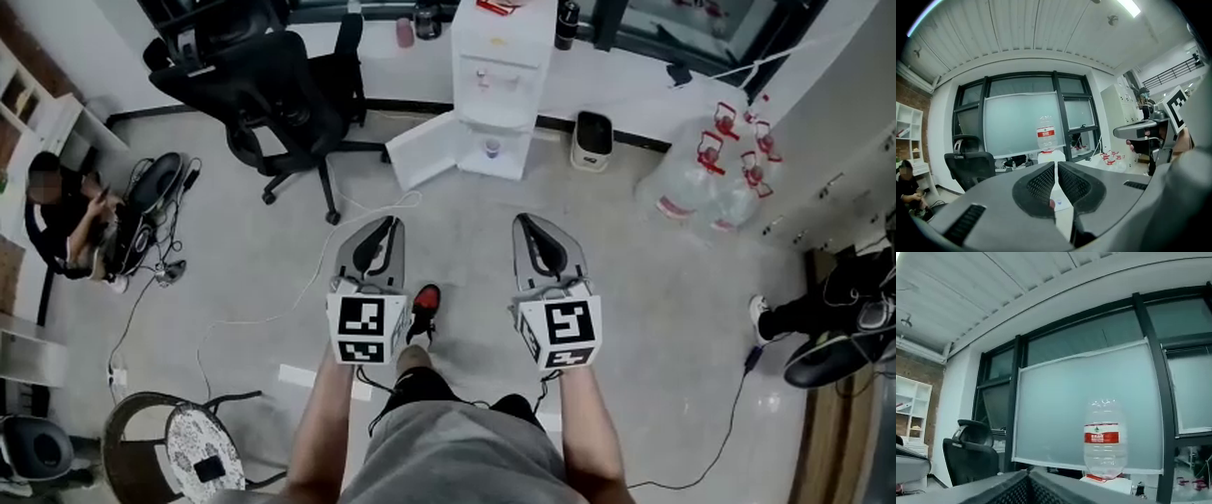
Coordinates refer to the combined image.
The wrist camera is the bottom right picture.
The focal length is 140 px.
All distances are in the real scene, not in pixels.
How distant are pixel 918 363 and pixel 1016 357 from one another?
230.9 cm

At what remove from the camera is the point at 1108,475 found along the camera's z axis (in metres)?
0.646

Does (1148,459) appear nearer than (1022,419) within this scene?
Yes

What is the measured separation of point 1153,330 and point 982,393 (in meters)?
2.559

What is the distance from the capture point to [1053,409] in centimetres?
160.9

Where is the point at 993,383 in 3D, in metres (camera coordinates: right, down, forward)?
(-0.937, 0.070, 2.162)

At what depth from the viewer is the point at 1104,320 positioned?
1.792 meters

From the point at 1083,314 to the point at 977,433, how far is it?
5.942 ft

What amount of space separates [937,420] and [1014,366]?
2.059 m

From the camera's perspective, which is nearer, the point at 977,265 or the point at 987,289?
the point at 977,265

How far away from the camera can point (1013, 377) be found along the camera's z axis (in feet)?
6.431

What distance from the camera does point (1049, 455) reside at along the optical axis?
1440 millimetres

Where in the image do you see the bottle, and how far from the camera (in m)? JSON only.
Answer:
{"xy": [1106, 437], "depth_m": 0.677}

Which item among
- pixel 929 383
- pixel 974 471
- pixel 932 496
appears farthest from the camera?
pixel 929 383

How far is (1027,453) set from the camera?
156.3cm

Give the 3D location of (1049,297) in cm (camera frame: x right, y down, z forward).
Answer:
(-3.2, -98.8, 171.9)

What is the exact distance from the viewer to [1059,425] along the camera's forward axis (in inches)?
59.73

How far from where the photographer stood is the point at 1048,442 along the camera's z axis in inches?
58.99
